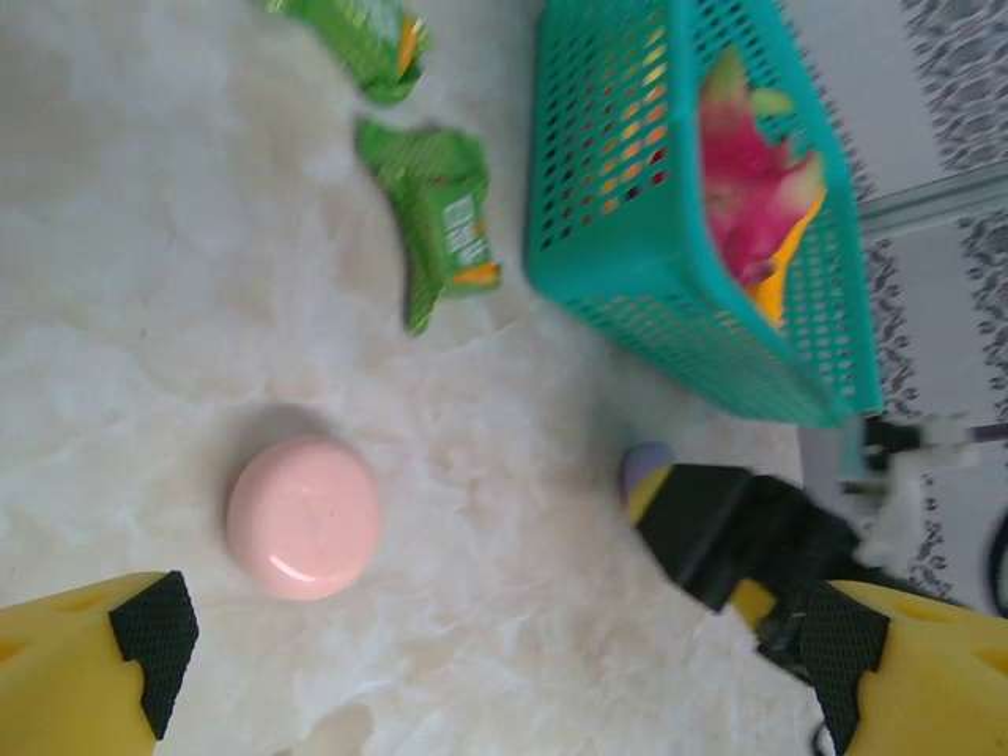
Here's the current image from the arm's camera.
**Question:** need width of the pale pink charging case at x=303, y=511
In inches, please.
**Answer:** 1.8 in

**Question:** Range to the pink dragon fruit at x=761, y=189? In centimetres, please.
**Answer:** 33.8 cm

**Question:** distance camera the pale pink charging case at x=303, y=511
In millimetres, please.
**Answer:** 179 mm

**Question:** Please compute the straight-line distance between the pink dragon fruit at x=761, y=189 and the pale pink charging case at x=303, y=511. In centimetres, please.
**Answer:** 29.4 cm

